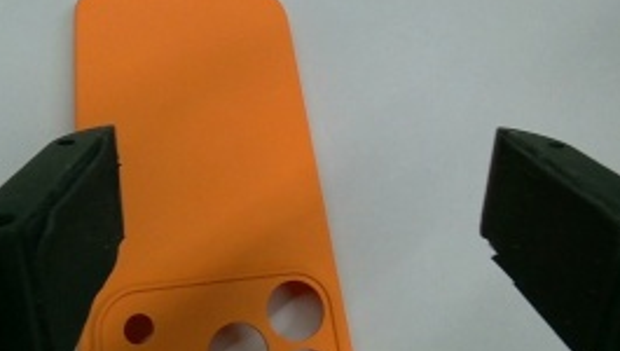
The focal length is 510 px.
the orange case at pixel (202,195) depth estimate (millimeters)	154
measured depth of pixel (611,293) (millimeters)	76
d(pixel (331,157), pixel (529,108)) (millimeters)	95
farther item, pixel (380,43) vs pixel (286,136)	pixel (380,43)
